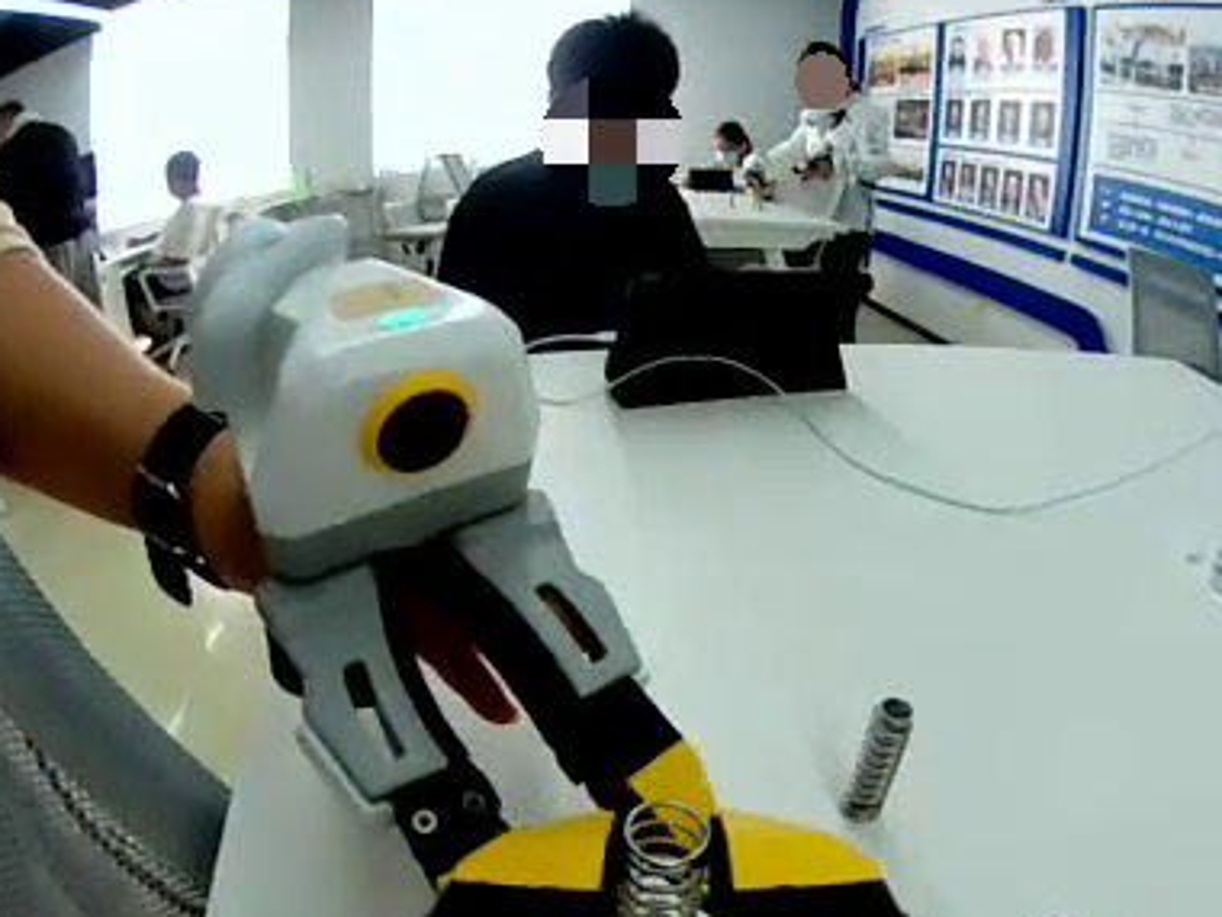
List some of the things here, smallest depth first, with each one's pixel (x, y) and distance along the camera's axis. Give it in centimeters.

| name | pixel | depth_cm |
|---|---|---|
| black wristwatch | [162, 503] | 18.1 |
| metal cylinder | [889, 728] | 20.8 |
| black laptop | [792, 326] | 59.3 |
| gray mesh chair | [1175, 310] | 148.5 |
| blue white poster board | [1001, 127] | 260.7 |
| blue white poster board | [902, 62] | 326.4 |

